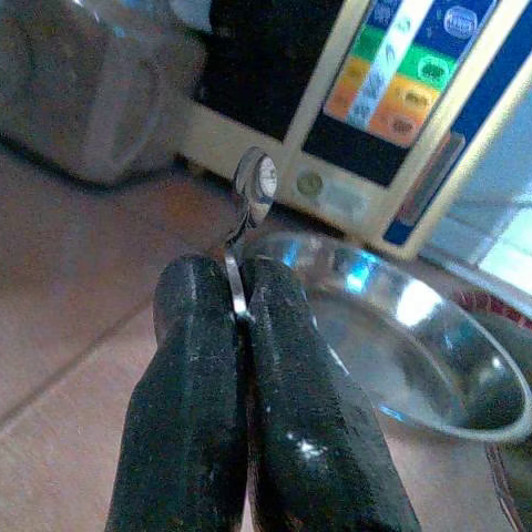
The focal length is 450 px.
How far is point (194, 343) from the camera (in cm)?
6.7
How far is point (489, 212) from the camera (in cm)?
45.3
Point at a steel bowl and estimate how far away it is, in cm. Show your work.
Pixel: (431, 370)
Opposite edges: (296, 234), (503, 441)
Size in pixels = sqrt((503 - 296)^2 + (441 - 234)^2) = 293 px
True size: about 15.6 cm
Depth = focal length * true size / size in pixels = 450 * 15.6 / 293 = 24.0 cm
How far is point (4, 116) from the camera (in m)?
0.292
